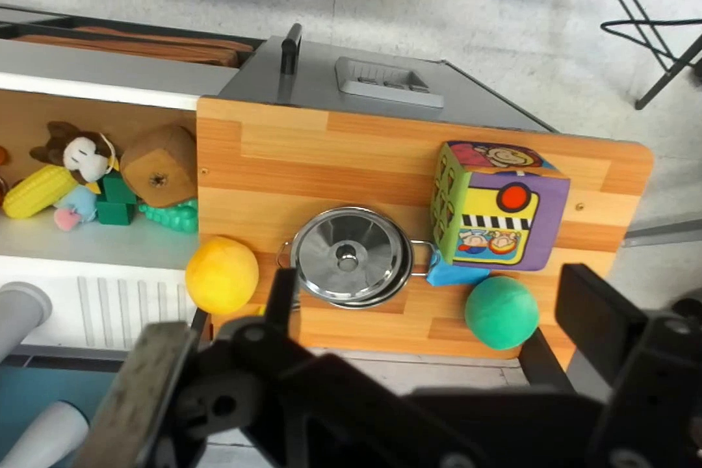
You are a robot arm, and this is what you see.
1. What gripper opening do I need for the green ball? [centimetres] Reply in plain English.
Around 6.3 cm, I'd say.
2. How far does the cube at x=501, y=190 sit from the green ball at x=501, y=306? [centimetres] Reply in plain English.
Roughly 12.3 cm.
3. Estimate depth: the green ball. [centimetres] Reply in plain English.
Its depth is about 42.3 cm.
